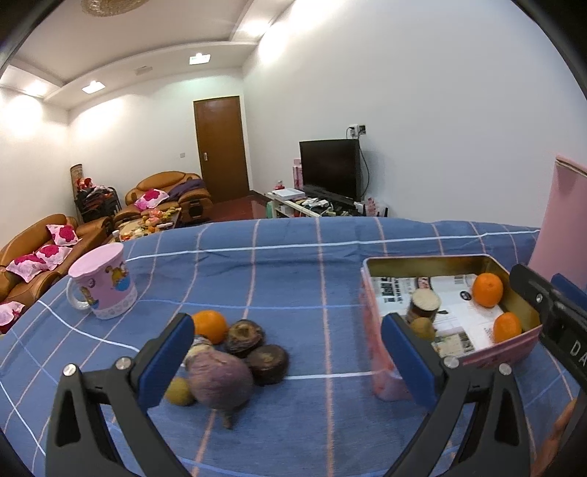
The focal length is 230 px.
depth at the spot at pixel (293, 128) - 228.7 centimetres
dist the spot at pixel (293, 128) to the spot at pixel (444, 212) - 191.1 centimetres
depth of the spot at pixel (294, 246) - 30.0 centimetres
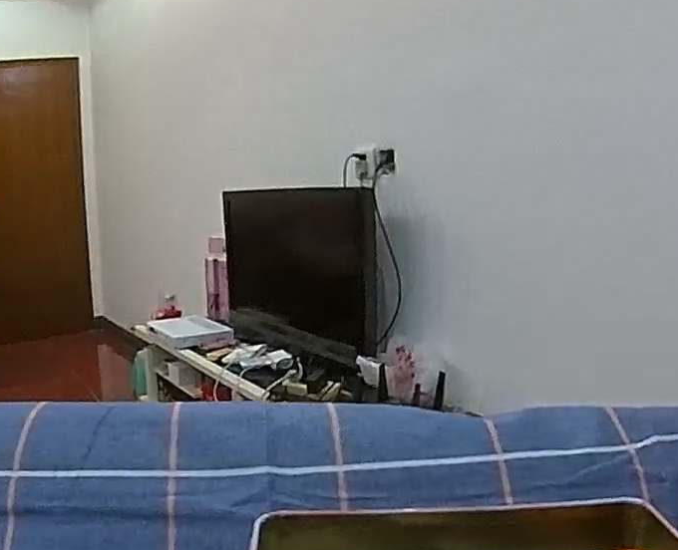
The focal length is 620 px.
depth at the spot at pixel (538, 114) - 128.2 centimetres
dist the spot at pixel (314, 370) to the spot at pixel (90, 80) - 344.3 centimetres
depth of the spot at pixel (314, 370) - 165.1 centimetres
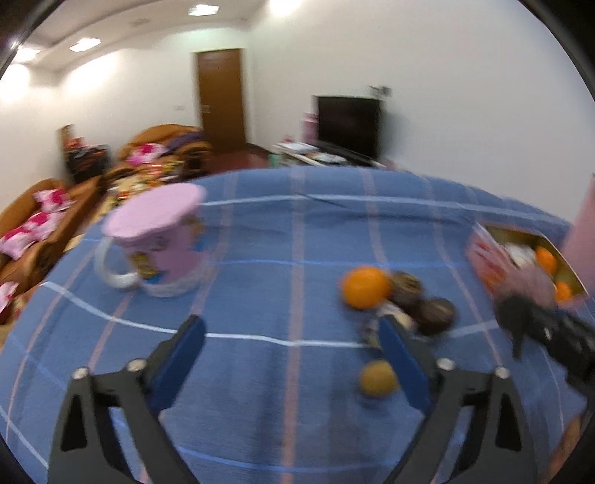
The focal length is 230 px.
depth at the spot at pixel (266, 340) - 15.9 centimetres
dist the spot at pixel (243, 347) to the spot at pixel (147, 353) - 8.2 centimetres
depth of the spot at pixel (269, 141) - 320.1 centimetres
